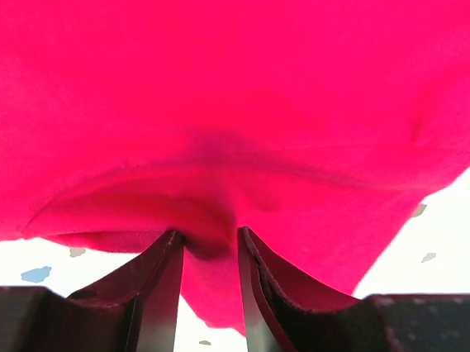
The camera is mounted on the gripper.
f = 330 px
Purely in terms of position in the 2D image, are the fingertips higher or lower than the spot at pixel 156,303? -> In the 2D image, the fingertips appear higher than the spot at pixel 156,303.
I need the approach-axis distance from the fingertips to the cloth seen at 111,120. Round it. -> It's 2 centimetres.
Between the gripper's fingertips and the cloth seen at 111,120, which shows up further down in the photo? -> In the photo, the gripper's fingertips appear further down.
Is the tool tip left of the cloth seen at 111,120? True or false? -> false
